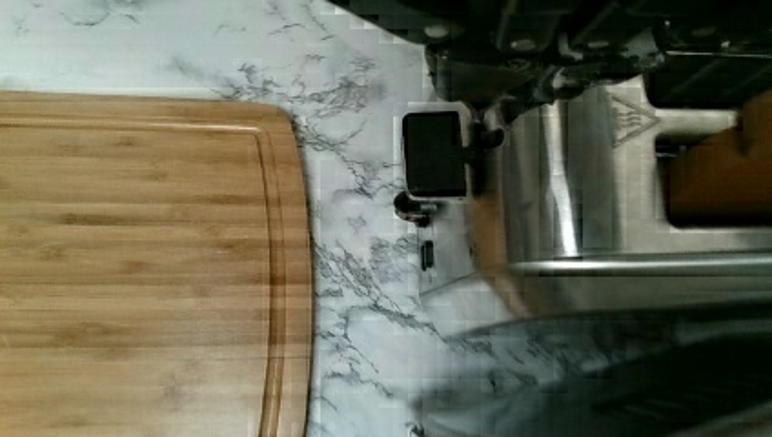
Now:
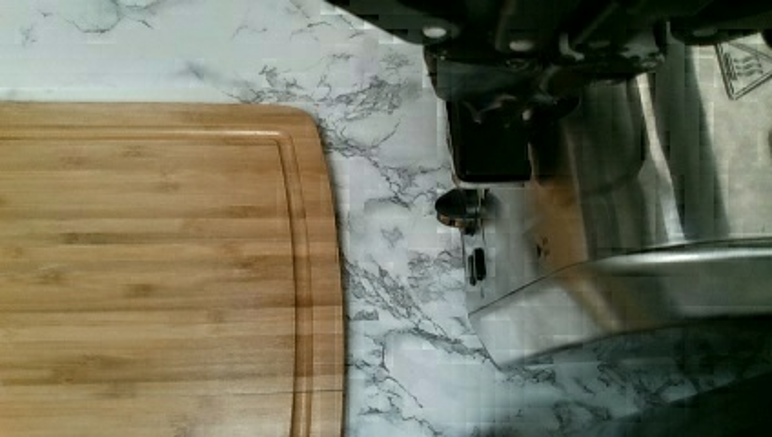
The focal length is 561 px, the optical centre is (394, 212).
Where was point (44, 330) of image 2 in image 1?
[46, 300]
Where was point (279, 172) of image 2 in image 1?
[257, 164]
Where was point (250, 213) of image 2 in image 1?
[231, 201]
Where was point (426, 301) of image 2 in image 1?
[385, 281]
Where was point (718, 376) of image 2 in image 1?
[628, 350]
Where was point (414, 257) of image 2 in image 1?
[375, 243]
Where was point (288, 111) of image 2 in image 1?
[265, 108]
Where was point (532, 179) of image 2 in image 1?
[468, 194]
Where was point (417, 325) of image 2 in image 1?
[376, 301]
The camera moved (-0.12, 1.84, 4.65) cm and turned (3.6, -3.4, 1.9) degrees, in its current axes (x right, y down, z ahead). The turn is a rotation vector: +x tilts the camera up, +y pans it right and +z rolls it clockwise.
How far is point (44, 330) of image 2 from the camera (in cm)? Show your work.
In image 1: (46, 300)
Lens distortion: small
Without the rotation = (46, 300) rotated by (-3.6, 3.4, -1.9) degrees = (90, 344)
Parallax in x = 90 - 44 = 46 px
Pixels from centre = 90 - 394 = -304 px
Depth = (focal length · move right - pixels from centre · move ahead) / parallax = (561 · (-0.12) - (-304) · 4.65) / 46 = (-67.32 - (-1413.6)) / 46 = 1346.28 / 46 = 29.3 cm
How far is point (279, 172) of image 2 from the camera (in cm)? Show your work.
In image 1: (257, 164)
Lens distortion: small
Without the rotation = (257, 164) rotated by (-3.6, 3.4, -1.9) degrees = (291, 204)
Parallax in y = 204 - 172 = 32 px
Pixels from centre = 204 - 212 = -8 px
Depth = (focal length · move down - pixels from centre · move ahead) / parallax = (561 · 1.84 - (-8) · 4.65) / 32 = (1032.24 - (-37.2)) / 32 = 1069.44 / 32 = 33.4 cm
